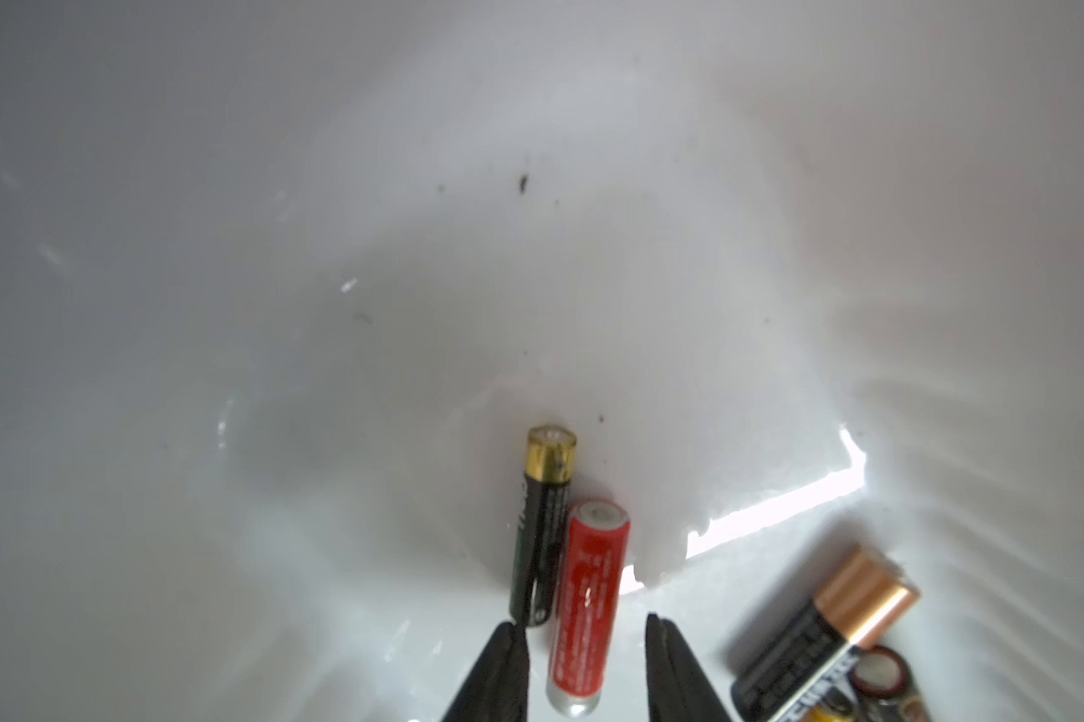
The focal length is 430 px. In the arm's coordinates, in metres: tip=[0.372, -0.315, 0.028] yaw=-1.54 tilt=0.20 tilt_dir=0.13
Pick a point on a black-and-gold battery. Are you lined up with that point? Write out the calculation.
Black-and-gold battery: at (540, 524)
Where the gripper would land: (589, 636)
Gap right in the image ≈ -0.010 m
Gap up in the image ≈ 0.023 m
Image right, in the arm's axes = (cos(yaw), sin(yaw)) = (cos(-1.54), sin(-1.54)) = (0.031, -1.000)
Image up, in the arm's axes = (-sin(yaw), cos(yaw)) = (1.000, 0.031)
Move = gap right * image right + gap up * image up = -0.010 * (0.031, -1.000) + 0.023 * (1.000, 0.031) = (0.023, 0.011) m
Target = tip + move = (0.372, -0.315) + (0.023, 0.011) = (0.395, -0.304) m
Distance to move = sqrt(0.023^2 + 0.011^2) = 0.025 m
Lined up (within 0.02 m)? 0.025 >= 0.02, so no
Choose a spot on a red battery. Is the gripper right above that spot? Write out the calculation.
Red battery: at (587, 605)
Where the gripper would land: (589, 636)
Gap right in the image ≈ 0.000 m
Gap up in the image ≈ 0.008 m
Image right, in the arm's axes = (cos(yaw), sin(yaw)) = (cos(-1.54), sin(-1.54)) = (0.031, -1.000)
Image up, in the arm's axes = (-sin(yaw), cos(yaw)) = (1.000, 0.031)
Move = gap right * image right + gap up * image up = 0.000 * (0.031, -1.000) + 0.008 * (1.000, 0.031) = (0.008, 0.000) m
Target = tip + move = (0.372, -0.315) + (0.008, 0.000) = (0.380, -0.315) m
Distance to move = sqrt(0.008^2 + 0.000^2) = 0.008 m
Lined up (within 0.02 m)? 0.008 < 0.02, so yes
